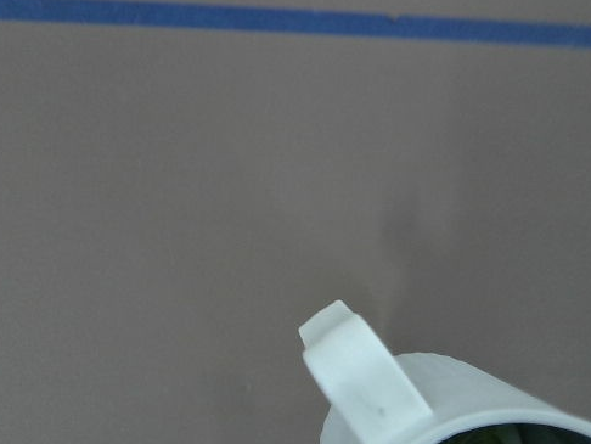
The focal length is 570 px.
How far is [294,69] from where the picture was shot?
244mm

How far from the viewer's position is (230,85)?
24.2 cm

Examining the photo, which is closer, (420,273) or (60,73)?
(60,73)

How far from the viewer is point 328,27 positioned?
244 millimetres

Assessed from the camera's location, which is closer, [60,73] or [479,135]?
[60,73]

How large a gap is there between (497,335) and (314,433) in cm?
9.8

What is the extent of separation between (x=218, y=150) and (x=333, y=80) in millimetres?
59

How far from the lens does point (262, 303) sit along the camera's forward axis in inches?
9.95

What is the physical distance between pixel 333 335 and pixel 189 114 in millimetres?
127

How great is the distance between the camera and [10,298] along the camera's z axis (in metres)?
0.239

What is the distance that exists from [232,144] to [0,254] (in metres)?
0.108

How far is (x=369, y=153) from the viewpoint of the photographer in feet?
0.827

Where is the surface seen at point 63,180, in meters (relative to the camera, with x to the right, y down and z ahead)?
(-0.097, -0.017, 0.237)

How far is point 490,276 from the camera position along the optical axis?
0.265 meters

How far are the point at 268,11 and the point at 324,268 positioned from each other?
0.114m

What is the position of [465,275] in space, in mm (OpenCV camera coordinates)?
(79, 25, 264)

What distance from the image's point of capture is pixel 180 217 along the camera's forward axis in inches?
9.64

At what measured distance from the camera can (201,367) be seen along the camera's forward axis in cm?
25.2

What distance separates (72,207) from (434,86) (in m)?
0.166

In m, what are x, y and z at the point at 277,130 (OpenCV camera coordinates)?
(-0.008, -0.040, 0.246)
